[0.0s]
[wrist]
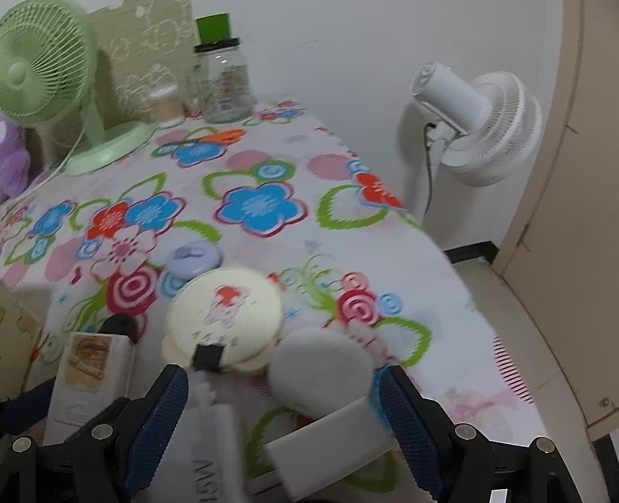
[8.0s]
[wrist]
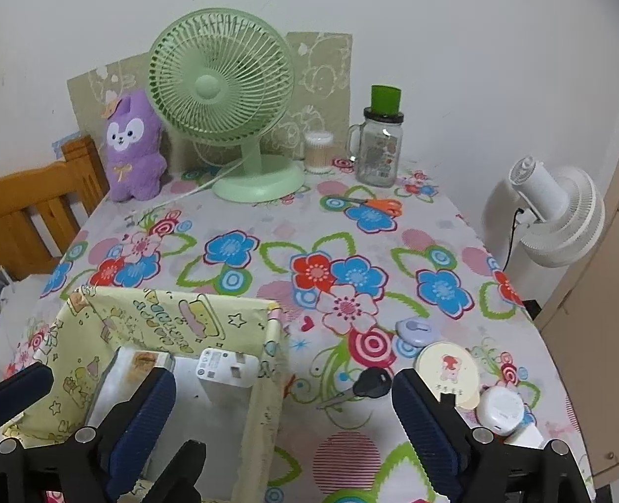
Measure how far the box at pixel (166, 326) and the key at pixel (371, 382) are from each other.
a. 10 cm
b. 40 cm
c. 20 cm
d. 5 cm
c. 20 cm
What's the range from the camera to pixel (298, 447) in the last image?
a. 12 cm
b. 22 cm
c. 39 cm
b. 22 cm
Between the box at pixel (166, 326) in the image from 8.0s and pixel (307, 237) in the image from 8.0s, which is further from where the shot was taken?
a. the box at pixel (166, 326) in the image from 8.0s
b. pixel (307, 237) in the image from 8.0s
b. pixel (307, 237) in the image from 8.0s
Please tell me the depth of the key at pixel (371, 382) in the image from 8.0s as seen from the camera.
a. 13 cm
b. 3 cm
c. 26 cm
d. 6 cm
c. 26 cm
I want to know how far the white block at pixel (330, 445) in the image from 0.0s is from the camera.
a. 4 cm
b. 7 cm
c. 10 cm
c. 10 cm
